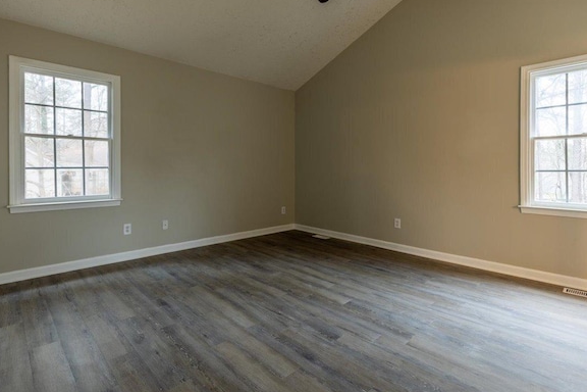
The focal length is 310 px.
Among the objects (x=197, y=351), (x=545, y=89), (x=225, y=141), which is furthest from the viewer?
(x=225, y=141)

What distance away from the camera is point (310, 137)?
545cm

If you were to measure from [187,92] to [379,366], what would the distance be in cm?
401

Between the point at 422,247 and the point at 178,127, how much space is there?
3.61 meters

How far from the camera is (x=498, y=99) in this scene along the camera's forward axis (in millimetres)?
3292

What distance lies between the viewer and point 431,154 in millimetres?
3868

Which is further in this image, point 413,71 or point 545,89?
point 413,71

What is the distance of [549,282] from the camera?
3020 millimetres

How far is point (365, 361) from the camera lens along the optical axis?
1.81 meters

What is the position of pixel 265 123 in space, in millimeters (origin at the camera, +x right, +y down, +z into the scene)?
(-478, -1242, 5309)

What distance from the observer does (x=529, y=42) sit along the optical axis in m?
3.09

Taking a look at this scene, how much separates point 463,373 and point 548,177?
2.42 meters

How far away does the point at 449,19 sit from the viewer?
3645mm

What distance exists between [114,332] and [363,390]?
173cm

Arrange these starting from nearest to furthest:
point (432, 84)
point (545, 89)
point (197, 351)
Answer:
point (197, 351) → point (545, 89) → point (432, 84)

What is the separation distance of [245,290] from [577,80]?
3701 mm

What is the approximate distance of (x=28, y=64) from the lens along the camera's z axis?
3.14m

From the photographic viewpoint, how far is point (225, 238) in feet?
15.8

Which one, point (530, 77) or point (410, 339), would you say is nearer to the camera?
point (410, 339)

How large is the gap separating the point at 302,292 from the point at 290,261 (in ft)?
3.13

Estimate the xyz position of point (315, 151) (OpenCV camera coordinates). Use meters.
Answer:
(0.38, -0.77, 5.37)

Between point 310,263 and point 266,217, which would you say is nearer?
point 310,263

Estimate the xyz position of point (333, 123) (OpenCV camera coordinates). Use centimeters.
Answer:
(65, -118, 503)
